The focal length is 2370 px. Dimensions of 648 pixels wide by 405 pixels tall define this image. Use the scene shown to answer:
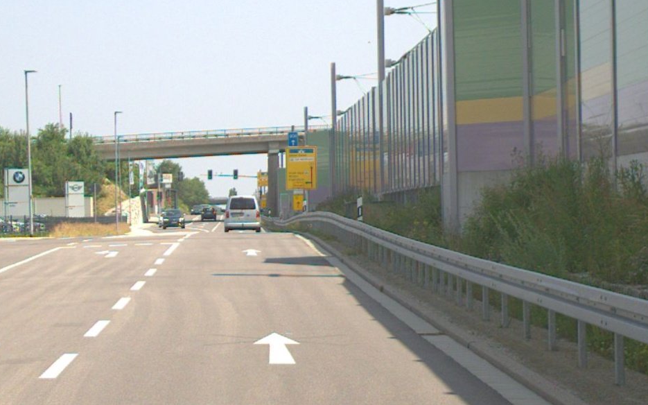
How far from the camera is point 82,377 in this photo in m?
20.5

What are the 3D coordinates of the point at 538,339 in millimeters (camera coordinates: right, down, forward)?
(2245, 1425, 24998)

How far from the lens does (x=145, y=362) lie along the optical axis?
22.3 meters

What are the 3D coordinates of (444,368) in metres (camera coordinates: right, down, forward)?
(1.09, 1.49, 21.59)

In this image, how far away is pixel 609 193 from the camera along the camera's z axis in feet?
109

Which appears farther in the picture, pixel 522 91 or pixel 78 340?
pixel 522 91

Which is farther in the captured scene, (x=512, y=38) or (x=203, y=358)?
(x=512, y=38)

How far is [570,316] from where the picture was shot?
25.6 m

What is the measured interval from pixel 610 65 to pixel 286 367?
64.1 feet

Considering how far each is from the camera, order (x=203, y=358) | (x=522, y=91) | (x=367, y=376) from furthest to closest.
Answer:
(x=522, y=91) → (x=203, y=358) → (x=367, y=376)

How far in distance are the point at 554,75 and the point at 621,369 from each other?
95.0 feet

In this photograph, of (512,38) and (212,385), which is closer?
(212,385)

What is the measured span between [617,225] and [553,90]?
53.6 feet

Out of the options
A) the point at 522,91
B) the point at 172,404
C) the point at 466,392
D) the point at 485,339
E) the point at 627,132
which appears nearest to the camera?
the point at 172,404

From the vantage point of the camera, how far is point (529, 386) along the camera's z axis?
19.9 m

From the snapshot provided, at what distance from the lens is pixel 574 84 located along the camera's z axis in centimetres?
5023

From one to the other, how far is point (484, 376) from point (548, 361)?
3.83ft

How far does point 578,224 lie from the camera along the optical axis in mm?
32358

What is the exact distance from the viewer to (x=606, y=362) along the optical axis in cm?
2077

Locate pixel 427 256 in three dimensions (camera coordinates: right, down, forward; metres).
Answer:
(1.81, 0.92, 41.25)

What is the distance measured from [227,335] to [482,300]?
637 cm

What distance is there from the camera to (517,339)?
24.9 metres

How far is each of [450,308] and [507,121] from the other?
19.2 m
